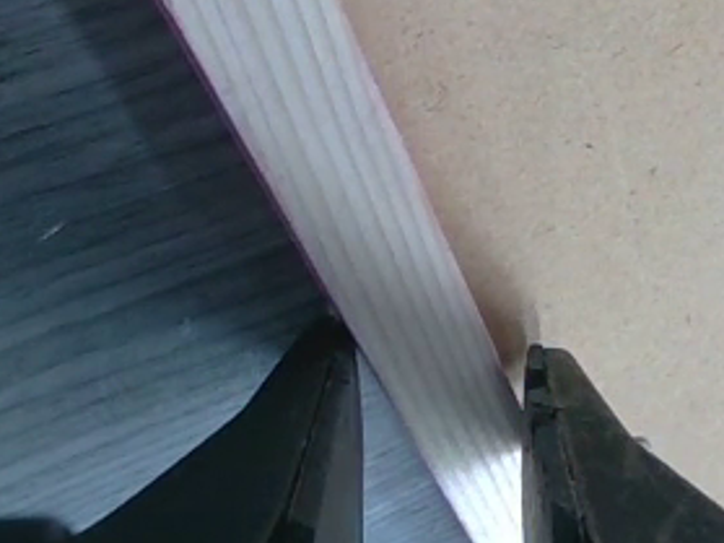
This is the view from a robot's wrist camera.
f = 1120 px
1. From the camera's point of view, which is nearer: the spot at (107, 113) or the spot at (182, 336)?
spot at (107, 113)
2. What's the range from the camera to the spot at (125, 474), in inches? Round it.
6
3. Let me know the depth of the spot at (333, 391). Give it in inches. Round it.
5
